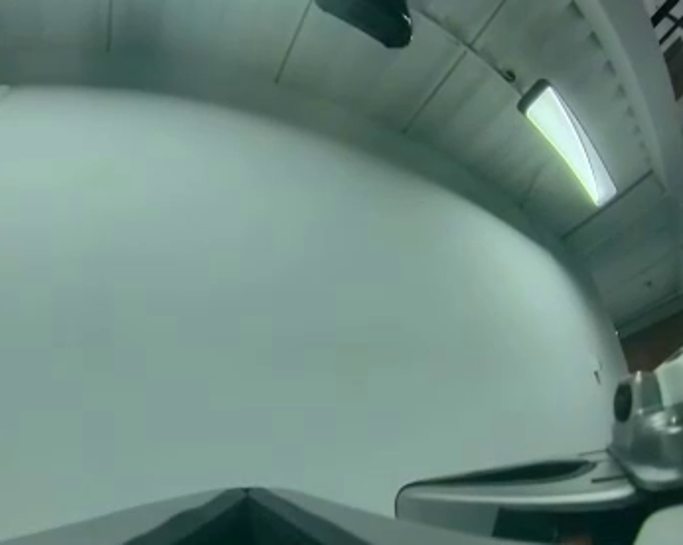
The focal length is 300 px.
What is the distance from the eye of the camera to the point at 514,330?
1.191m

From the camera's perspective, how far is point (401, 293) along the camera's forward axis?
81.1 cm

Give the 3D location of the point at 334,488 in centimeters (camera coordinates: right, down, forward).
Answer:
(1.0, 34.2, 40.8)

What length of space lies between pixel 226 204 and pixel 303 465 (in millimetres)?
542

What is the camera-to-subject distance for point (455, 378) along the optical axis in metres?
0.766

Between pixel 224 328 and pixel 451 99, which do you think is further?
pixel 451 99

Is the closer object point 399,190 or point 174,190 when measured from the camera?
point 174,190

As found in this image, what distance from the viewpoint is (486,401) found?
813 millimetres

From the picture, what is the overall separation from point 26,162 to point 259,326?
60.4 cm

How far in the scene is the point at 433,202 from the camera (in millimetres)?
1350

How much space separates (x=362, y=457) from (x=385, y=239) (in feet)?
2.001

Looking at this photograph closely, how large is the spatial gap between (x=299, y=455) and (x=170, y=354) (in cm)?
25.8

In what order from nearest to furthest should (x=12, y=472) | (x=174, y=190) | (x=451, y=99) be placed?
(x=12, y=472) → (x=174, y=190) → (x=451, y=99)

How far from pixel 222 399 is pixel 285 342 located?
16.0 cm

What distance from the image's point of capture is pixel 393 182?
1.216m

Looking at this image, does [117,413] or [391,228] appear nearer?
[117,413]

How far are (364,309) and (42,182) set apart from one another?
72.8cm

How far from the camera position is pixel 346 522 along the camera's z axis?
71 millimetres

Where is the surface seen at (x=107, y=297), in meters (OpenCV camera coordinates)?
(-0.348, 0.021, 0.361)

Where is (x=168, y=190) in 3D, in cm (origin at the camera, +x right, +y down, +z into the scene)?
(-34.3, -18.9, 55.9)

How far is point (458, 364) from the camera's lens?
0.809 metres

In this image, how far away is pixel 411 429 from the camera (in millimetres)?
580

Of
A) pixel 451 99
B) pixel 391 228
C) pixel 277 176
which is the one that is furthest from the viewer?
pixel 451 99
